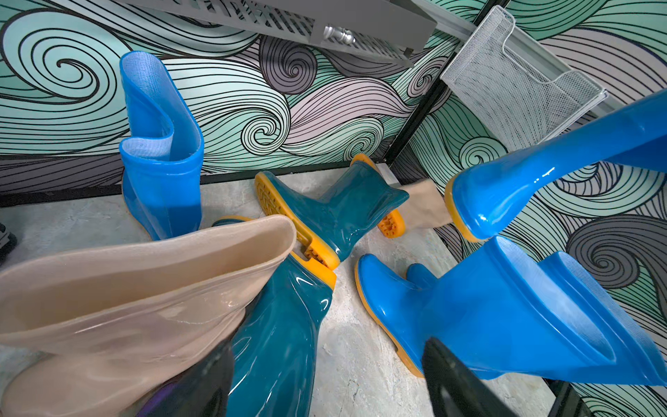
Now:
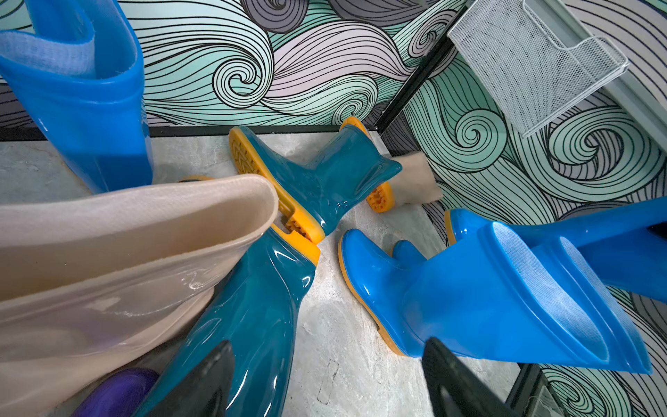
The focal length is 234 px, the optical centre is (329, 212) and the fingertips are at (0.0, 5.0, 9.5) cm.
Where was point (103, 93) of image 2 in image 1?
[178, 168]
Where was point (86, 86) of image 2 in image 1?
[169, 165]
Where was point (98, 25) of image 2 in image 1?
[175, 123]
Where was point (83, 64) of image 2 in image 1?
[165, 148]
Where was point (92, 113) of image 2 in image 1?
[169, 181]
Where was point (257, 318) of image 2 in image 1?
[282, 337]
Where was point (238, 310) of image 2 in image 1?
[265, 329]
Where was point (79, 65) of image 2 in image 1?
[163, 150]
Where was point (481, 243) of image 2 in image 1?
[488, 255]
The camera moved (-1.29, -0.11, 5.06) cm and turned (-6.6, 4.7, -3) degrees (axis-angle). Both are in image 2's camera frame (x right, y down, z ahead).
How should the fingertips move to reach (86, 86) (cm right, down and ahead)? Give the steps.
Same point in image 1: (169, 165)
Lens distortion: small
Without the rotation = (169, 165) rotated by (6.6, -4.7, 3) degrees = (137, 122)
Parallax in x = 137 - 86 = 51 px
Pixels from centre = 137 - 329 = -192 px
Depth = (focal length * move right - pixels from centre * move ahead) / parallax = (234 * (-1.29) - (-192) * 5.06) / 51 = (-301.86 - (-971.52)) / 51 = 669.66 / 51 = 13.1 cm
Right of the camera ≈ -13.6 cm
Down from the camera ≈ -6.7 cm
Offset = (right, down, depth) - fingertips = (-13.6, -6.7, 13.1) - (0.0, 5.0, 9.5) = (-13.6, -11.7, 3.6) cm
Between the fingers? no
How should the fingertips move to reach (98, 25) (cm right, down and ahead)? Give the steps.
Same point in image 1: (175, 123)
Lens distortion: small
Without the rotation = (175, 123) rotated by (6.6, -4.7, 3) degrees = (142, 74)
Parallax in y = 74 - 25 = 49 px
Pixels from centre = 74 - 212 = -138 px
Depth = (focal length * move down - pixels from centre * move ahead) / parallax = (234 * (-0.11) - (-138) * 5.06) / 49 = (-25.74 - (-698.28)) / 49 = 672.54 / 49 = 13.7 cm
Right of the camera ≈ -13.5 cm
Down from the camera ≈ -10.3 cm
Offset = (right, down, depth) - fingertips = (-13.5, -10.3, 13.7) - (0.0, 5.0, 9.5) = (-13.5, -15.3, 4.2) cm
Between the fingers? no
